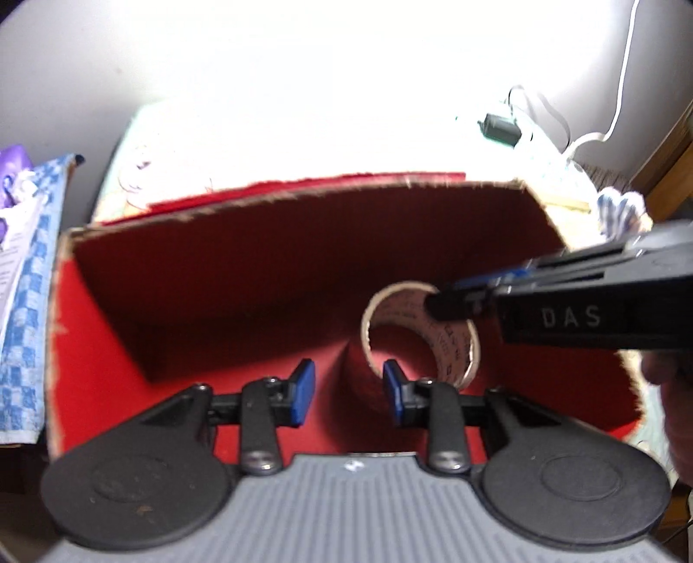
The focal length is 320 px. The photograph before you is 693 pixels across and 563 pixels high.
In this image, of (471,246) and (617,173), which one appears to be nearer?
(471,246)

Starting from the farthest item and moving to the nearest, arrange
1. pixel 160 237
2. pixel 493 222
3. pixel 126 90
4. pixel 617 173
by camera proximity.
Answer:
pixel 617 173 > pixel 126 90 > pixel 493 222 > pixel 160 237

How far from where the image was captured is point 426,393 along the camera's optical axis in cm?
10.6

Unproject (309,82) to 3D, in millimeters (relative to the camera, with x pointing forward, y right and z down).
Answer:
(469, -82, -354)

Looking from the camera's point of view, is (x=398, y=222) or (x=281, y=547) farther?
(x=398, y=222)

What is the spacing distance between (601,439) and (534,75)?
0.783 metres

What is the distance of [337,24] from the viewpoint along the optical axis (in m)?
0.384

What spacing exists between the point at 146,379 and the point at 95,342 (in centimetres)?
8.0

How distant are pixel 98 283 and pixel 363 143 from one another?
0.362 meters

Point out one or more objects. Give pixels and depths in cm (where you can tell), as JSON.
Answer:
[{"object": "tape roll", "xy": [451, 347]}, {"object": "big red box", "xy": [108, 360], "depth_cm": 14.5}]

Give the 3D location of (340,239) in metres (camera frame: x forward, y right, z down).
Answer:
(0.203, -0.010, -0.031)

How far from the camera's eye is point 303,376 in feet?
0.399

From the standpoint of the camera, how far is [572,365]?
188 millimetres

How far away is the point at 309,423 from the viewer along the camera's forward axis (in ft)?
0.722

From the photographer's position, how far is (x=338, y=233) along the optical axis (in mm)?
196

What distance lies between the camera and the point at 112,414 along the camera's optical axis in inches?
5.13

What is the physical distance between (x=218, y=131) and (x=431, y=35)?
0.402 meters

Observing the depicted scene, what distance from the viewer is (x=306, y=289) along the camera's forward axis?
0.812ft
